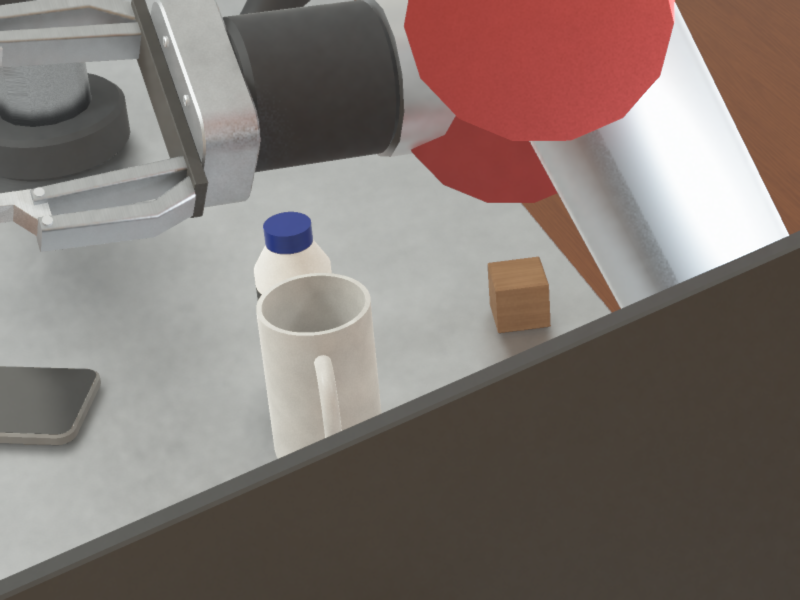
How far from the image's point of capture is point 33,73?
5.059 feet

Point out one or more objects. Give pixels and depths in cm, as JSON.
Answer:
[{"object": "mug", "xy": [317, 364], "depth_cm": 117.8}]

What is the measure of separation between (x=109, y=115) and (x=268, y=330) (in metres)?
0.44

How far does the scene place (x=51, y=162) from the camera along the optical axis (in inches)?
61.18

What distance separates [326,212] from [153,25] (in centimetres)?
57.3

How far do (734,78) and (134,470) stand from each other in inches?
96.67

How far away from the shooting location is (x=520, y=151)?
93.9 cm

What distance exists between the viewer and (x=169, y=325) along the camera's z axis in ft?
4.54

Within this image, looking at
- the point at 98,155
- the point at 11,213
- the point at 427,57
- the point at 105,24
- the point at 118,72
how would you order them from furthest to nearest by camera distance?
the point at 118,72, the point at 98,155, the point at 105,24, the point at 11,213, the point at 427,57

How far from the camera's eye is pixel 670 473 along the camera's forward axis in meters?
0.70

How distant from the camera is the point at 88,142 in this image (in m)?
1.56

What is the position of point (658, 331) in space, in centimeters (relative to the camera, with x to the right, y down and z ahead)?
(8.3, 1.0, 66.5)

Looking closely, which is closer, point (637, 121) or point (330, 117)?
point (637, 121)

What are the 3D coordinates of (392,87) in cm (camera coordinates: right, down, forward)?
(-0.3, -9.4, 91.6)

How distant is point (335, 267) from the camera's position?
143.1 cm

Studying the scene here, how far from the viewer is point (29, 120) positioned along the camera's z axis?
1.56 meters

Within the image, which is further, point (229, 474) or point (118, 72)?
point (118, 72)

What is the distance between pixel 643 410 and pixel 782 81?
9.618ft
